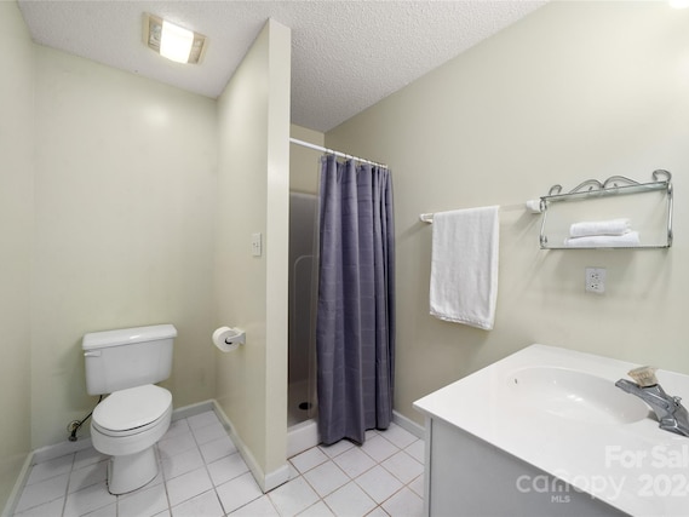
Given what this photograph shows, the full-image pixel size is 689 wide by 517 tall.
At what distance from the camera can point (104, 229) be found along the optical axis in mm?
1807

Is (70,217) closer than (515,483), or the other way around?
(515,483)

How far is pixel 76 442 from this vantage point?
172cm

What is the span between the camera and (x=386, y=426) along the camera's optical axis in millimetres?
1953

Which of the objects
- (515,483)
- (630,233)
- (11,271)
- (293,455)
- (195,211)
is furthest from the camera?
(195,211)

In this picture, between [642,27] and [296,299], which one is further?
[296,299]

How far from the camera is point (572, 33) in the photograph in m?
1.27

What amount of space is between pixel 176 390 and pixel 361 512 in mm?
1508

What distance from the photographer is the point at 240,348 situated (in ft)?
5.74

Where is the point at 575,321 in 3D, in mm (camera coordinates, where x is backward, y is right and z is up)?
(-1247, 988, -269)

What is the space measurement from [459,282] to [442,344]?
1.41ft

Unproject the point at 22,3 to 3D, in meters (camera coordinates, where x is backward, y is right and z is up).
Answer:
(-1.34, -1.50, 1.19)

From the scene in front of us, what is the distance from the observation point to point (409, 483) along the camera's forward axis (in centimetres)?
151

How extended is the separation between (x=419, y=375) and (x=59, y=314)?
7.24ft

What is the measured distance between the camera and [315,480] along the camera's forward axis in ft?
5.01

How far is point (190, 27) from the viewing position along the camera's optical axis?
1.49 meters

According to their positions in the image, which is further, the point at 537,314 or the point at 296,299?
the point at 296,299

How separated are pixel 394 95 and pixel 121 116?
1815mm

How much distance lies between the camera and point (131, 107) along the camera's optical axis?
1.88 meters

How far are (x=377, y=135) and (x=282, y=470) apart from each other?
2228 mm

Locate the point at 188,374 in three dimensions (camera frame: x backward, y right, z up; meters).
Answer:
(-2.12, -1.15, -0.85)

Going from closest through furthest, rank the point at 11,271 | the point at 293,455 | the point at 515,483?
the point at 515,483 < the point at 11,271 < the point at 293,455

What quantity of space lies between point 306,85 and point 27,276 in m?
1.99
